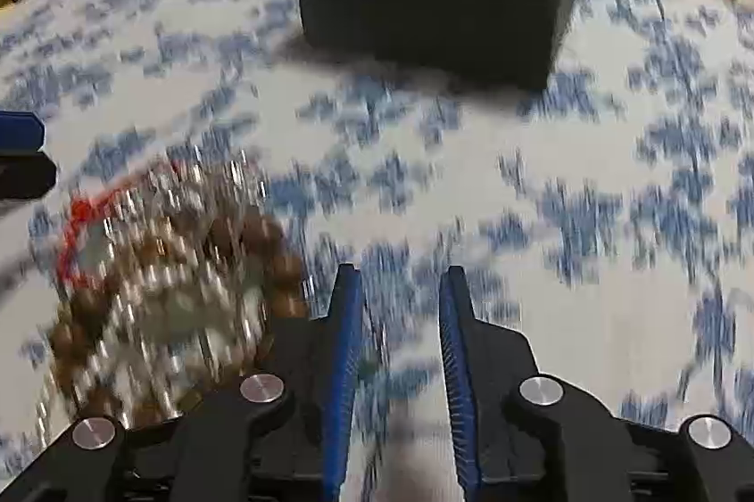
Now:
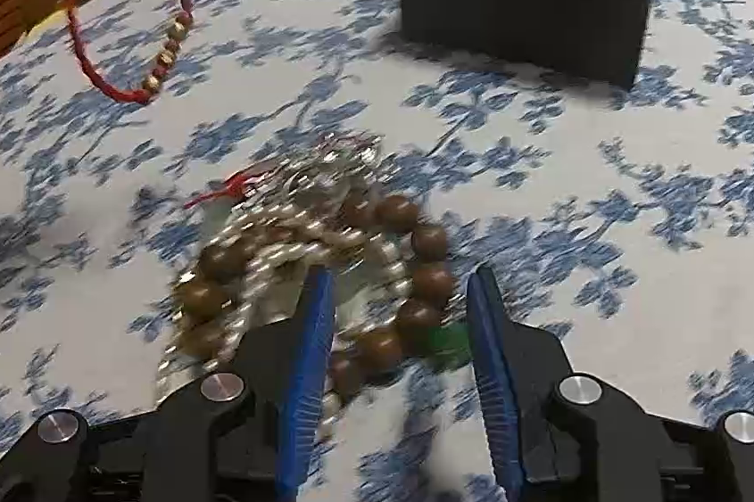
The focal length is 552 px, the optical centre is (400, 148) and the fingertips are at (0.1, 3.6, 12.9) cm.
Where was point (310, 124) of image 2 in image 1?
[201, 139]
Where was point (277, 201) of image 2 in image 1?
[154, 224]
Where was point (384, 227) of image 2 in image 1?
[247, 255]
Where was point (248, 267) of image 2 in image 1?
[115, 296]
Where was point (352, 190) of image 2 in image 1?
[221, 214]
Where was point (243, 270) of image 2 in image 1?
[108, 300]
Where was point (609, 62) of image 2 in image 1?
[519, 68]
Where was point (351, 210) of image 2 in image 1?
[220, 235]
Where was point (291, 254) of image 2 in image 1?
[164, 281]
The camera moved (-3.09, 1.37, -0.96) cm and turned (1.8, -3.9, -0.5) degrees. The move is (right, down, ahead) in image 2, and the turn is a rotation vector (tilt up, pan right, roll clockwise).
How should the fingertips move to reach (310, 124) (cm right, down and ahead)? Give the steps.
Match in image 1: (201, 139)
Lens distortion: too large to triangulate
Estimated depth ≈ 24.5 cm
Right of the camera = (x - centre x) · depth / focal length = (310 - 400) · 24.5 / 552 = -4.0 cm
Down from the camera = (y - centre y) · depth / focal length = (124 - 148) · 24.5 / 552 = -1.1 cm
Offset = (right, down, depth) - fingertips = (-4.0, -1.1, 24.5) - (0.1, 3.6, 12.9) = (-4.1, -4.7, 11.6) cm
Would the fingertips close on that exact spot? no
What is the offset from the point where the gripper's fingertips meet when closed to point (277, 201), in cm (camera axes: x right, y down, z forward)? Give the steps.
Match in image 1: (154, 224)
Lens distortion: too large to triangulate
Estimated depth ≈ 18.2 cm
Right of the camera = (x - centre x) · depth / focal length = (277 - 400) · 18.2 / 552 = -4.1 cm
Down from the camera = (y - centre y) · depth / focal length = (201 - 148) · 18.2 / 552 = 1.7 cm
Offset = (right, down, depth) - fingertips = (-4.1, 1.7, 18.2) - (0.1, 3.6, 12.9) = (-4.2, -1.9, 5.3) cm
Would the fingertips close on that exact spot? no
